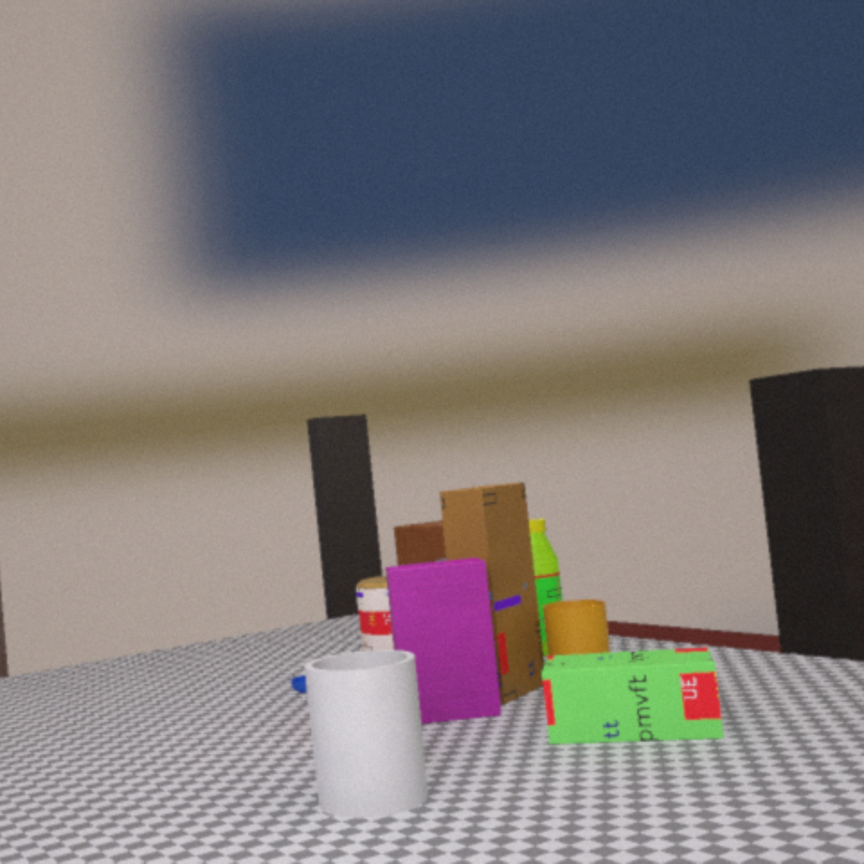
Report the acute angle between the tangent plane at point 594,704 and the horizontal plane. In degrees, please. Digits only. 90
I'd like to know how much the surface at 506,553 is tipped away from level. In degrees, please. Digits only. 90
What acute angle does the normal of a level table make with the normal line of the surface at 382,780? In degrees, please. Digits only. 89
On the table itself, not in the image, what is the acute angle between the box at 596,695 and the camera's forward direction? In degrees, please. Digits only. 81
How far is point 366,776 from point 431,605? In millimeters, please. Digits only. 249
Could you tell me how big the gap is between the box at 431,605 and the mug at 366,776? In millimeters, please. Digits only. 131
